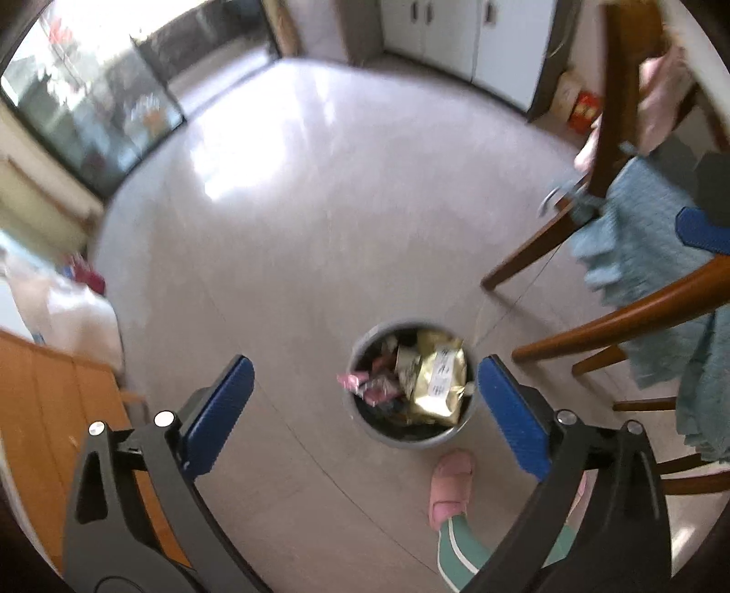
The range from the camera to the surface at column 364, row 67 is 119.3cm.
From the lens, the surface at column 560, row 149 is about 86.3cm away.
Relative to the camera, the surface at column 135, row 233 sits at a depth of 98.5cm.
The Euclidean distance from the surface at column 364, row 67 to the surface at column 135, row 233 measures 144.5cm.
The range from the camera to the surface at column 536, row 80 is 74.5cm.
